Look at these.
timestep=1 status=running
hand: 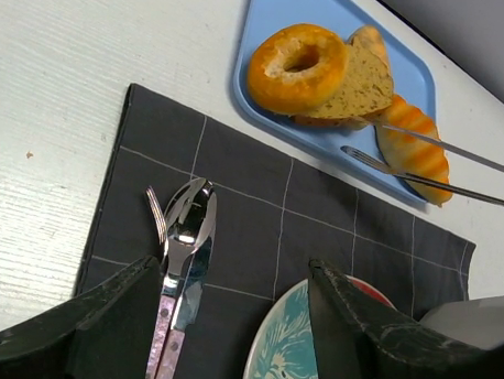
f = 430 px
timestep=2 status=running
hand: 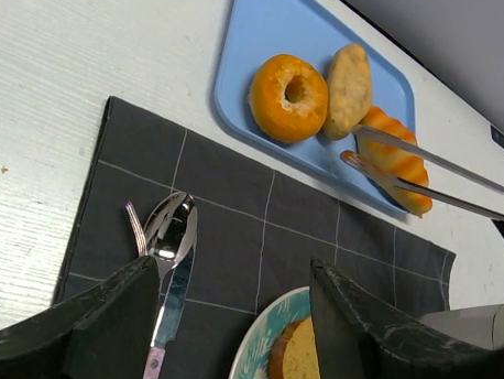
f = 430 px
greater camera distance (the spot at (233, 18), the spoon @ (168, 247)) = the spot at (233, 18)
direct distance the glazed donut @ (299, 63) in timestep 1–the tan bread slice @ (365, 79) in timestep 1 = 7.9 centimeters
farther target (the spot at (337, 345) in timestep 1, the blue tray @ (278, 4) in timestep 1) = the blue tray @ (278, 4) in timestep 1
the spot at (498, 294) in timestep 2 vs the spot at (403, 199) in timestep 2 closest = the spot at (403, 199) in timestep 2
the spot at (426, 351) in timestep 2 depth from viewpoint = 6.9 centimeters
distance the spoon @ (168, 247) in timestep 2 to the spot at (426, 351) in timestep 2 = 27.2 centimeters
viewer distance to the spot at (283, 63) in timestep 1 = 41.2 centimeters
